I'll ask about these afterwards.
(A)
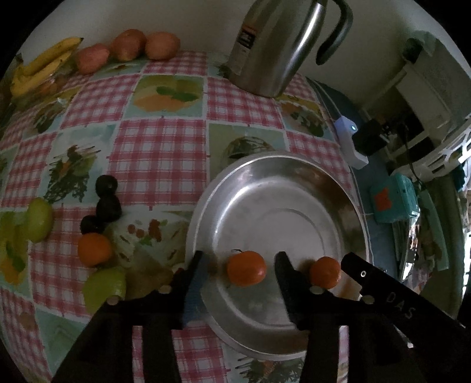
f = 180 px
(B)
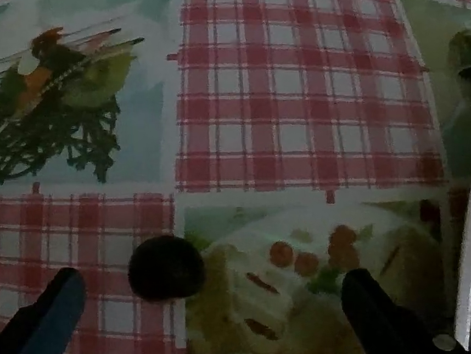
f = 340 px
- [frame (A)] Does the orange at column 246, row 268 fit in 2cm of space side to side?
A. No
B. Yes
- A
